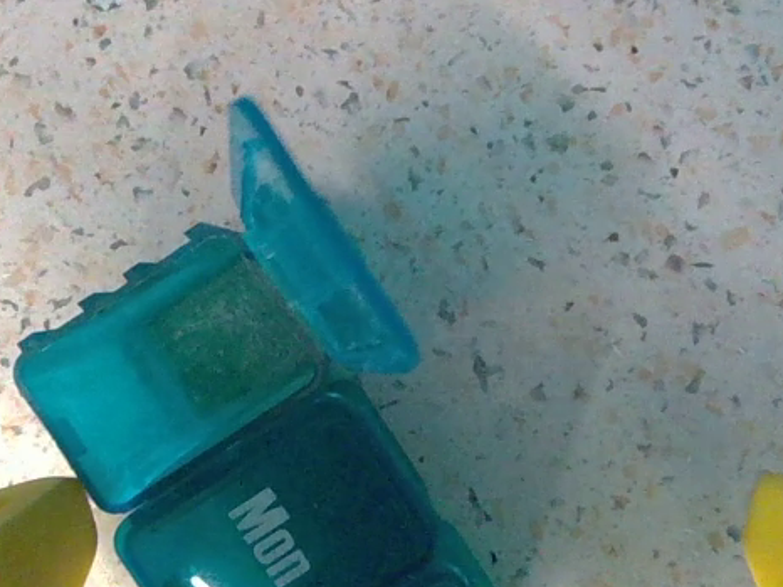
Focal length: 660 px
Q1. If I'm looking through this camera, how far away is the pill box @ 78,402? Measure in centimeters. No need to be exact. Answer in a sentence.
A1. From where the picture was taken, the pill box @ 78,402 is about 9 cm away.

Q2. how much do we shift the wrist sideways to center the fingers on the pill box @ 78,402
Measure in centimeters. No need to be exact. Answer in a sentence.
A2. The horizontal offset in the image from the tool tip to the pill box @ 78,402 is 5 cm to the left.

